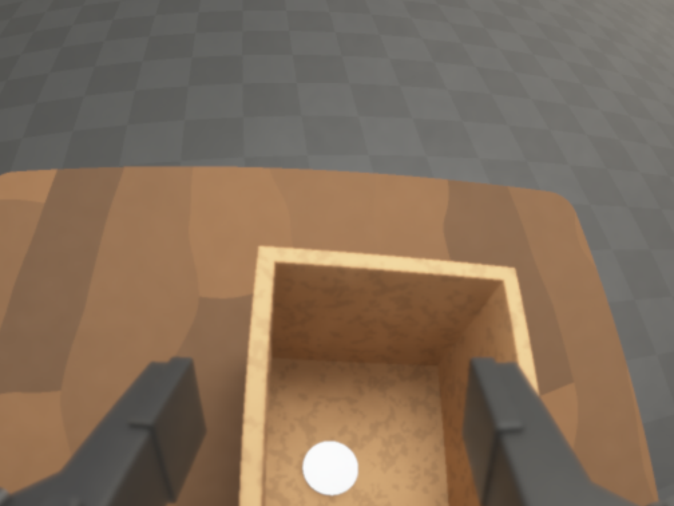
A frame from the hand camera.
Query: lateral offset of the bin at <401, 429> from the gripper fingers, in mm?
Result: Right 21 mm
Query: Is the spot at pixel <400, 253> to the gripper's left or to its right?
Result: Right
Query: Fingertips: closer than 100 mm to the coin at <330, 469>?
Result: Yes
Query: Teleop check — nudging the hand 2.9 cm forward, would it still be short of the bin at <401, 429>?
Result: Yes
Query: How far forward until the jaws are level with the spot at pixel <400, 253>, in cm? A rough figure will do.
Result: Roughly 13 cm
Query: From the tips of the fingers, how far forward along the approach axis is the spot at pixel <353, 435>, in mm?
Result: Roughly 58 mm
